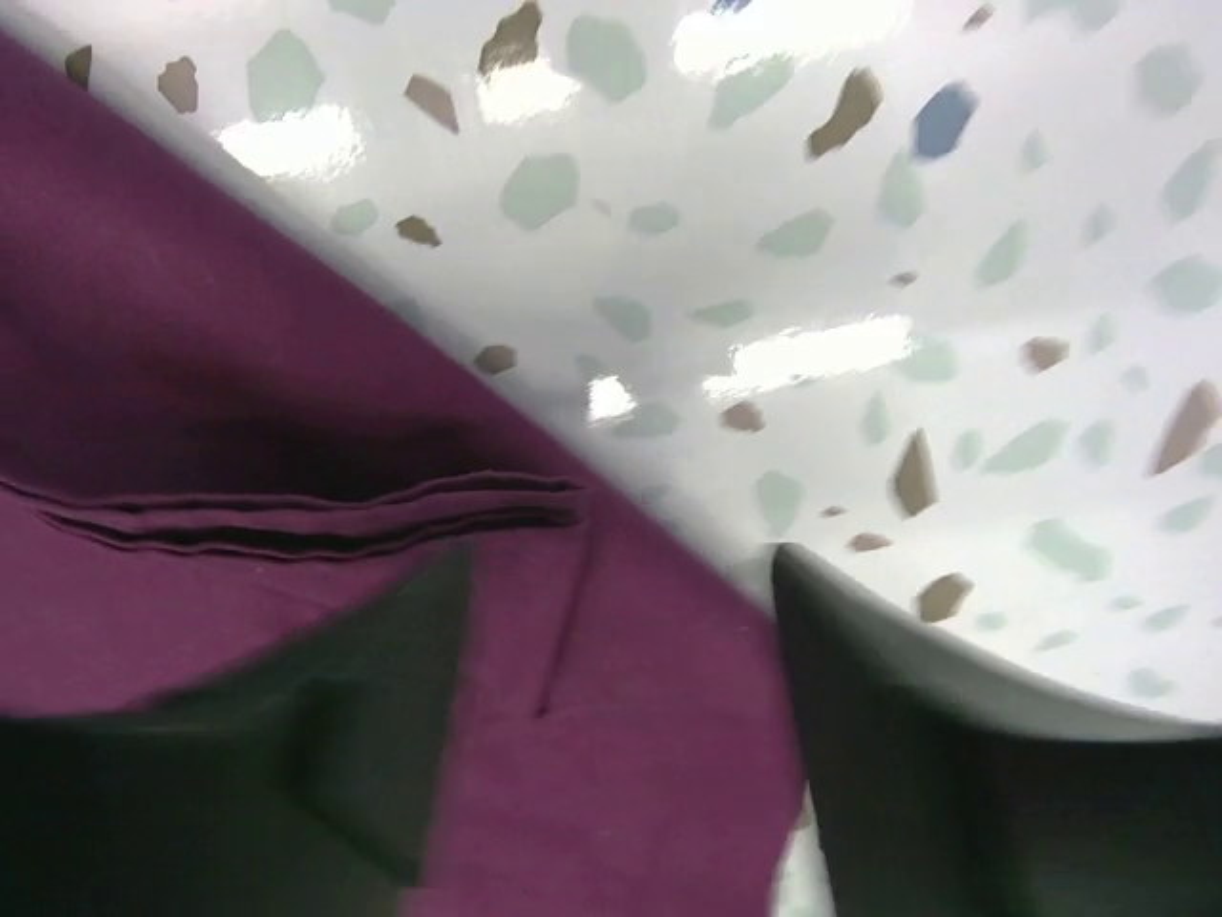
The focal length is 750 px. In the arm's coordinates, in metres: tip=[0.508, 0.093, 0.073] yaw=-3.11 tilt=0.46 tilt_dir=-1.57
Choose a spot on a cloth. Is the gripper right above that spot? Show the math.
Cloth: pixel (235, 447)
Going straight down, the gripper lands at: (617, 450)
Error right in the image ~ -0.095 m
Error up in the image ~ 0.007 m
Image right, in the arm's axes = (cos(yaw), sin(yaw)) = (cos(-3.11), sin(-3.11)) = (-1.000, -0.032)
Image up, in the arm's axes = (-sin(yaw), cos(yaw)) = (0.032, -1.000)
Move = error right * image right + error up * image up = -0.095 * (-1.000, -0.032) + 0.007 * (0.032, -1.000) = (0.095, -0.004) m
Goal = tip + move = (0.508, 0.093) + (0.095, -0.004) = (0.603, 0.089) m
Length of the move = sqrt(0.095**2 + (-0.004)**2) = 0.095 m
Lined up (within 0.02 m)? 0.095 >= 0.02, so no
